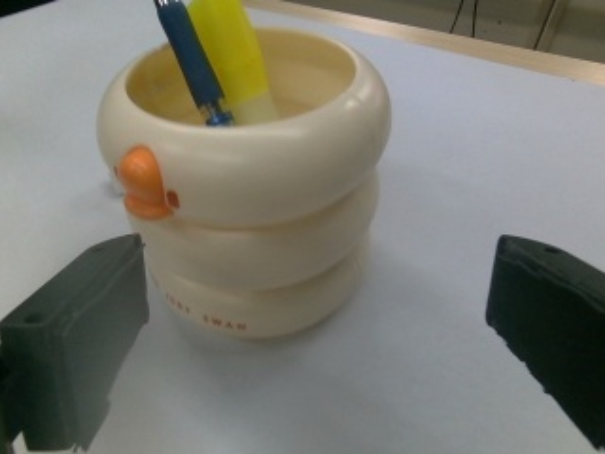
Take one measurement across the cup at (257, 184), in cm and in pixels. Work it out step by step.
Physical size: about 7.8 cm
Edge pixels: (126, 208), (375, 163)
Size in the image = sqrt((375 - 126)^2 + (208 - 163)^2) = 253 px
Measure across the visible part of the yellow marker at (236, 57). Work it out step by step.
Physical size: about 2.0 cm
Edge pixels: (214, 68), (259, 48)
Size in the image = sqrt((259 - 214)^2 + (68 - 48)^2) = 49 px
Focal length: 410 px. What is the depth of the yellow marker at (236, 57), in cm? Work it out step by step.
Distance = focal length * physical size / size in the image = 410 * 2.0 / 49 = 16.7 cm
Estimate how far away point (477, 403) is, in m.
0.152
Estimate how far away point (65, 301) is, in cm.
6.7
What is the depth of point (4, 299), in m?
0.195
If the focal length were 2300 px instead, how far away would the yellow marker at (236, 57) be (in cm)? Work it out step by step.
Distance = focal length * physical size / size in the image = 2300 * 2.0 / 49 = 93.9 cm
